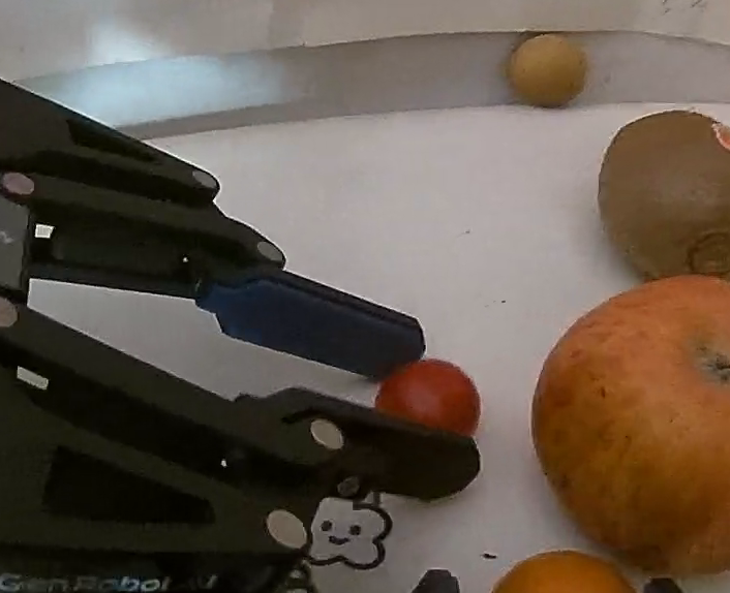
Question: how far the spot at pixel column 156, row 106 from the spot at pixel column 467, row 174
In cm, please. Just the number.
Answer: 11.4

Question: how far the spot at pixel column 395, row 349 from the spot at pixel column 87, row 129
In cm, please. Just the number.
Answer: 9.2

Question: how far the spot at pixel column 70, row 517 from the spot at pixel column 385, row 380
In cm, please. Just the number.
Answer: 10.4

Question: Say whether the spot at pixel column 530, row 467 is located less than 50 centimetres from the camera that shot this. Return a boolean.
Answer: true

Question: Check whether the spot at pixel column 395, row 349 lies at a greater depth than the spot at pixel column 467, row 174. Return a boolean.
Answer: false

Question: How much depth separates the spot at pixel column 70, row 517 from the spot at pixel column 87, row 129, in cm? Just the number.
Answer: 7.6

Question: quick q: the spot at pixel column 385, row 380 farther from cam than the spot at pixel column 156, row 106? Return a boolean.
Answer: false

